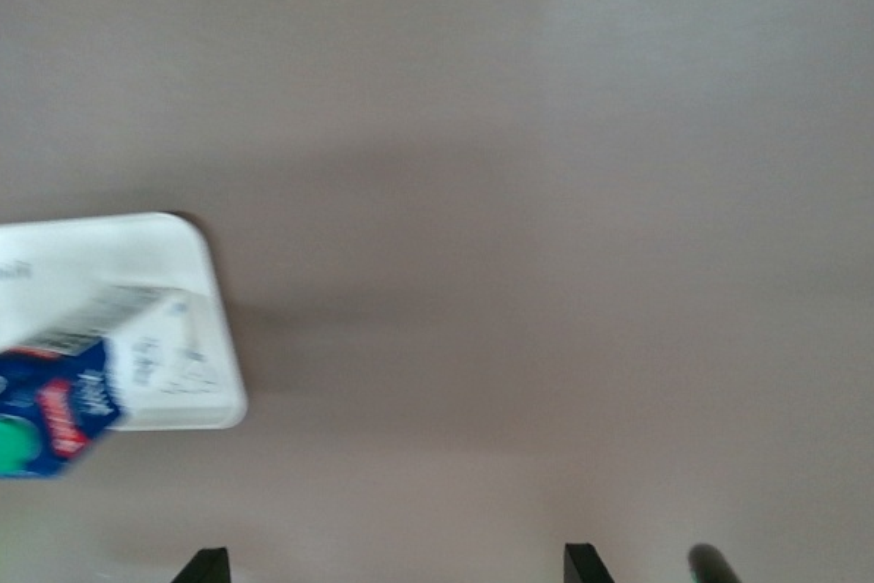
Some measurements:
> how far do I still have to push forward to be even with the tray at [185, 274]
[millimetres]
The tray at [185, 274] is 369 millimetres ahead.
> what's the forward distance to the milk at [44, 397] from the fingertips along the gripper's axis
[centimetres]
22 centimetres ahead.
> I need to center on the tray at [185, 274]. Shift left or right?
I'm going with left.
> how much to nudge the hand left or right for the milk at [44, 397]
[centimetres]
About 25 centimetres left.
